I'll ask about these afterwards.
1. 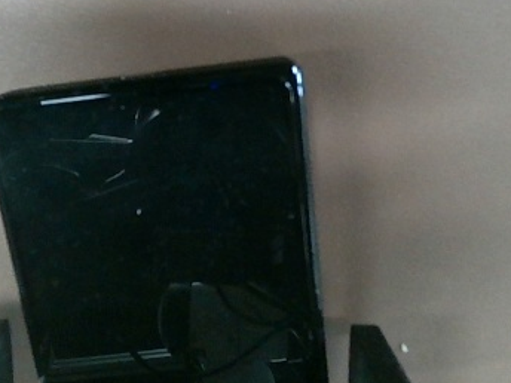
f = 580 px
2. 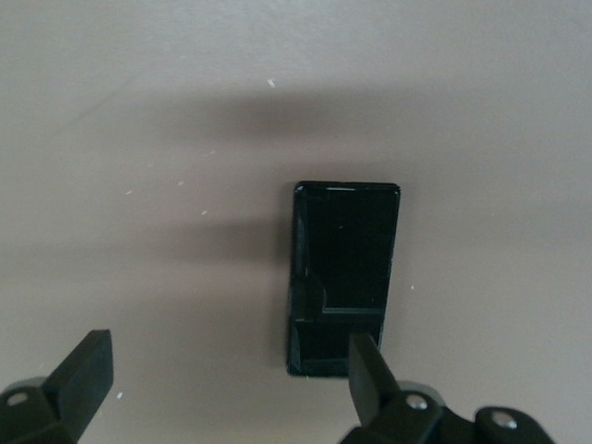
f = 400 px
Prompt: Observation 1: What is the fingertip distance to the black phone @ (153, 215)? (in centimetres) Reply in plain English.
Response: Distance from the fingertips to the black phone @ (153, 215): 5.4 centimeters.

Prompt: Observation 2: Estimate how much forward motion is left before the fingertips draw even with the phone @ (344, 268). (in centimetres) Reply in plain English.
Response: In the gripper's forward direction, the gap from the tips to the phone @ (344, 268) measures 11.9 centimeters.

